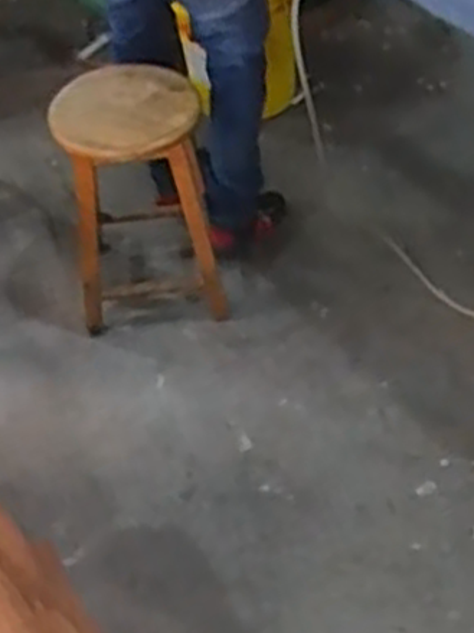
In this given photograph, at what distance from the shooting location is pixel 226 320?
78.31 inches

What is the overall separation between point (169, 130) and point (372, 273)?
58.5 centimetres

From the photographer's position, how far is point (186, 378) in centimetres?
191.4

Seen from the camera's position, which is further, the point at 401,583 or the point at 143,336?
the point at 143,336

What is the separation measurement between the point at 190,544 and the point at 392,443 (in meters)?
0.408

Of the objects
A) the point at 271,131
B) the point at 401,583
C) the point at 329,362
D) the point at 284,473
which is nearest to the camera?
the point at 401,583

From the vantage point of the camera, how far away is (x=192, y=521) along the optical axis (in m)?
1.676

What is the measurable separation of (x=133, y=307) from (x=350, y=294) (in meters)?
0.452

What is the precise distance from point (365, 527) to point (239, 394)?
392mm

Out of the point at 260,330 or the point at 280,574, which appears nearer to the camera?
the point at 280,574

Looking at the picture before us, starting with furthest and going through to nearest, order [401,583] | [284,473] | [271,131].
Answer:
[271,131] > [284,473] > [401,583]

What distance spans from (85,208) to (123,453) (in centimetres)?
46.4

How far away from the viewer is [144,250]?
7.069 ft

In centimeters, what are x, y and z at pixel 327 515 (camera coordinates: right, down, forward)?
(15.6, 34.4, 164.3)

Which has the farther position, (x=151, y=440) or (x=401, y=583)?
(x=151, y=440)

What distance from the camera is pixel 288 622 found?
1.530 metres

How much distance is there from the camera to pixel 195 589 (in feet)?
5.225

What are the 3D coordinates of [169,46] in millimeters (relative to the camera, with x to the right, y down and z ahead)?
(-152, -619, 2310)

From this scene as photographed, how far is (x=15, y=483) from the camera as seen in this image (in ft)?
6.090

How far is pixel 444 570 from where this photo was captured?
1.547 metres

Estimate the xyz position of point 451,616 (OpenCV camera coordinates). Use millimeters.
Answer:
(342, 480, 1491)

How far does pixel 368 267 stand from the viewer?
82.18 inches

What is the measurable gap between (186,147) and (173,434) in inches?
21.06
